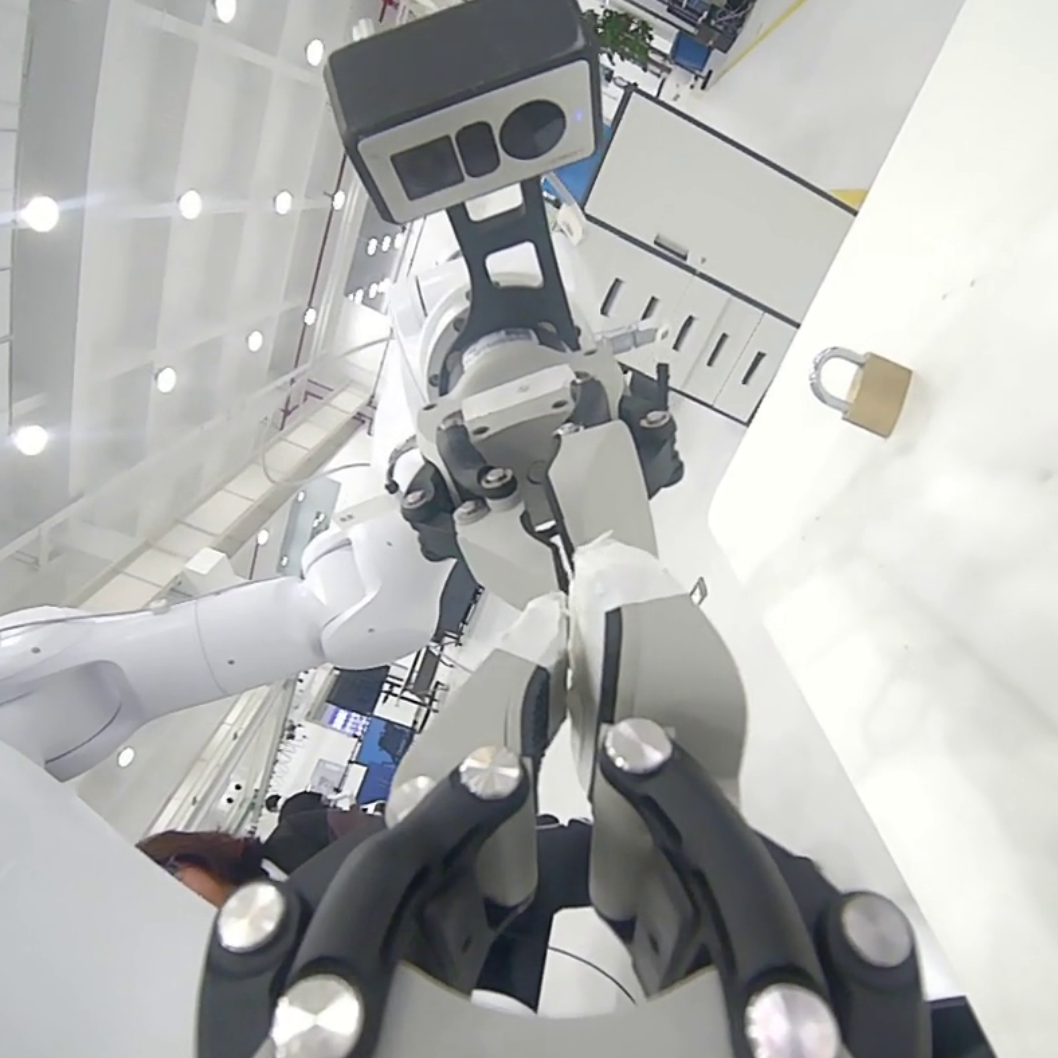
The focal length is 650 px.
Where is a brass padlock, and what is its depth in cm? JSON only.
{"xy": [880, 384], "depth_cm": 39.6}
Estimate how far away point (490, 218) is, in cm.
22.4
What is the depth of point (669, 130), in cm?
152.8
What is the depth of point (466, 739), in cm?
9.1
